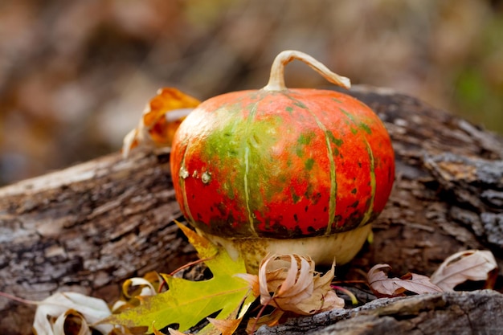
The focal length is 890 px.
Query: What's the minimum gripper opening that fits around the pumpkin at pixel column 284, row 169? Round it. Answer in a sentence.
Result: Measured across, the pumpkin at pixel column 284, row 169 comes to 13 centimetres.
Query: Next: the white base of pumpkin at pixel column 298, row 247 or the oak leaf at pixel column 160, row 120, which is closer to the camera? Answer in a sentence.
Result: Between the white base of pumpkin at pixel column 298, row 247 and the oak leaf at pixel column 160, row 120, the one that comes first in depth is the white base of pumpkin.
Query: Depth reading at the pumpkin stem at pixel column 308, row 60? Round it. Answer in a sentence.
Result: The estimated depth of the pumpkin stem at pixel column 308, row 60 from the camera is 56 centimetres.
